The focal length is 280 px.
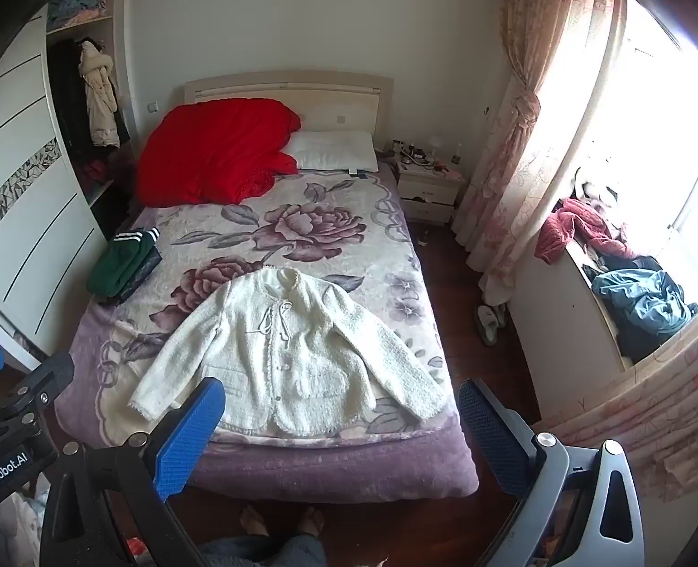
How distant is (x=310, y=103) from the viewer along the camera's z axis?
151.8 cm

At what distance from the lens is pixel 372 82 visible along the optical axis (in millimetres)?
1466

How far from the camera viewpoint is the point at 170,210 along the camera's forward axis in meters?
1.164

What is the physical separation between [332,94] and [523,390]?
2.243 metres

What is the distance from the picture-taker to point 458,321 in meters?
1.747

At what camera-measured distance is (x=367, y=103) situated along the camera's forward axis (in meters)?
1.554

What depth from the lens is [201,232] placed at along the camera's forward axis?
3.525 ft

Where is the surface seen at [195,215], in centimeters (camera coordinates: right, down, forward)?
(-71.3, -33.1, 114.9)

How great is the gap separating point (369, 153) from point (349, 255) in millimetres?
816

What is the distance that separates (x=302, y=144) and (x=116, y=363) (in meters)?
1.436

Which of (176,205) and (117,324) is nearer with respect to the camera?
(117,324)

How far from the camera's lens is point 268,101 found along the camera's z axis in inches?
53.05

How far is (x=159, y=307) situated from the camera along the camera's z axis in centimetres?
80.9

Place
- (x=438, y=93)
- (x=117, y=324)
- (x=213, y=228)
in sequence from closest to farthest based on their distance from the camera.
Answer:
(x=117, y=324)
(x=213, y=228)
(x=438, y=93)

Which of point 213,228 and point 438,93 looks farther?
point 438,93

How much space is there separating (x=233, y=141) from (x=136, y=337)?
1042mm

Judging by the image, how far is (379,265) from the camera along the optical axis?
103.6 centimetres

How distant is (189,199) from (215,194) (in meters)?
0.149

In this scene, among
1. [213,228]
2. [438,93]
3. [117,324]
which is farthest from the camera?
[438,93]

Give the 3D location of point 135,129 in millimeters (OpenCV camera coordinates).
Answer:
(-1623, -1231, 1438)

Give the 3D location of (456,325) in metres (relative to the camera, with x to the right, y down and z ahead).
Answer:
(0.707, 0.269, 1.724)

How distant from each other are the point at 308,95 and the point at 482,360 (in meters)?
2.004
